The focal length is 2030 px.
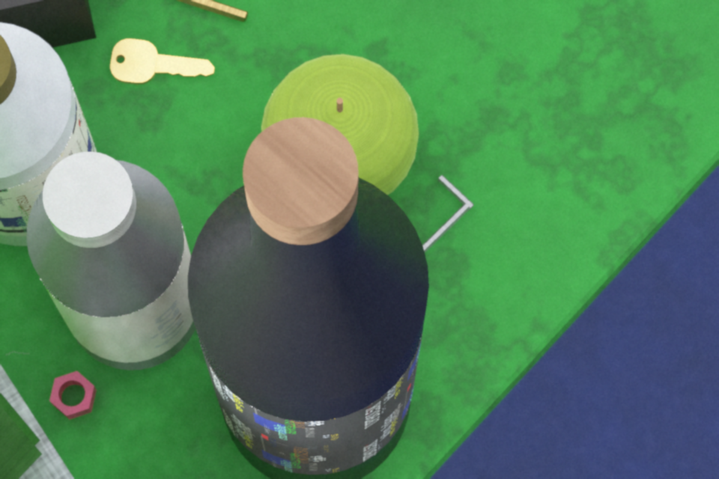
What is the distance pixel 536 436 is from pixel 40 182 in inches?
38.50

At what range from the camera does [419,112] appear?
85.0 centimetres

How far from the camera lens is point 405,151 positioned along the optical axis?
31.53 inches

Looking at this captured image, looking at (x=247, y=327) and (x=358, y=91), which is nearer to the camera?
(x=247, y=327)

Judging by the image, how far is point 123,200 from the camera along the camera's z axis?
26.67 inches

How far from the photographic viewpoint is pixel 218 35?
2.816ft

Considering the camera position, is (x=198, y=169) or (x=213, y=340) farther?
(x=198, y=169)

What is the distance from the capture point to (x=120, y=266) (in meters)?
0.702

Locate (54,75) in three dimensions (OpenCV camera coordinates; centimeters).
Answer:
(-11.3, -6.0, 74.8)

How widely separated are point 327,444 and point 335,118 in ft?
0.470

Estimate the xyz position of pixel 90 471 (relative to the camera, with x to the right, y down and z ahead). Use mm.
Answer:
(-107, 92, 808)

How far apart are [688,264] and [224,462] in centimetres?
98.1

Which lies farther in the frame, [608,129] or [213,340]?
[608,129]

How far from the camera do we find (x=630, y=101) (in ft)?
2.794

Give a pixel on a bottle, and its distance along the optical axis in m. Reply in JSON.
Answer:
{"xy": [309, 307], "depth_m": 0.591}

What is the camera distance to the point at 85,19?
0.836m

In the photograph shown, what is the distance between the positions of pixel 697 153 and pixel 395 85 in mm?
136

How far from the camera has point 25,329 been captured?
0.824 m
